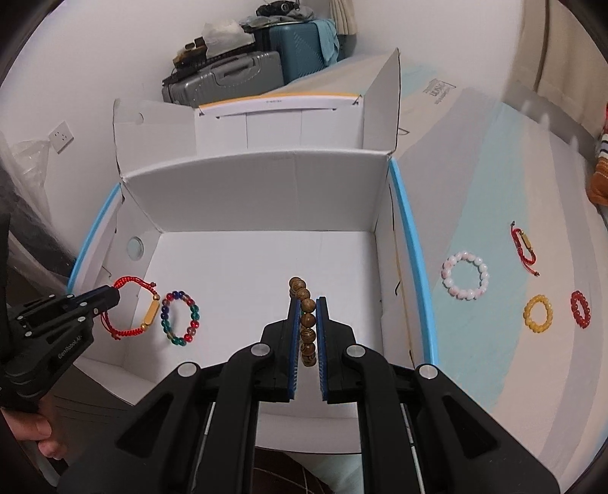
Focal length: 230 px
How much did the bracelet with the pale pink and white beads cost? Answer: I can't tell its price from a photo.
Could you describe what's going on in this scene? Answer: A black gripper is holding a brown beaded bracelet over an open white box, while another black gripper on the left holds a red cord bracelet. More bracelets lie in the box and on a striped bedsheet to the right. Suitcases stand against the wall in the background.
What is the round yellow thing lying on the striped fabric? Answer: It's a yellow beaded bracelet.
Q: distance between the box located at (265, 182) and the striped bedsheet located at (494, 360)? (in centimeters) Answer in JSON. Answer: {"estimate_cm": 33.4}
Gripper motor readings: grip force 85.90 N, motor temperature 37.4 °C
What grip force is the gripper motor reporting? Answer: The reported grip force is 85.90 N.
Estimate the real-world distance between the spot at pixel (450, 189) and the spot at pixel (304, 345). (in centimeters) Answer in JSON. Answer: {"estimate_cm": 37.3}
